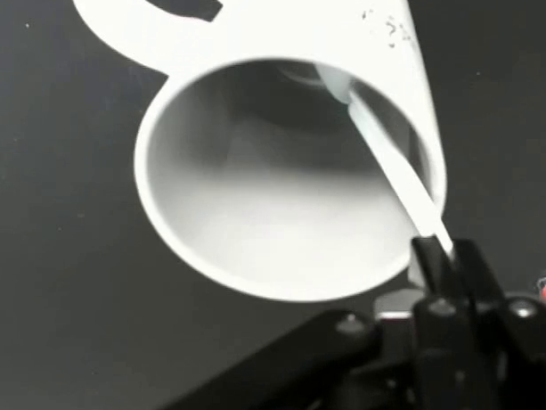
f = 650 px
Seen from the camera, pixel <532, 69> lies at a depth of 0.281 m.
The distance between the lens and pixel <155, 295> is 0.406 m.
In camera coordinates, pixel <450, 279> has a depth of 0.140 m.
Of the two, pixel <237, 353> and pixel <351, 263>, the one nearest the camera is pixel <351, 263>.
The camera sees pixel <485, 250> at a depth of 0.348 m.
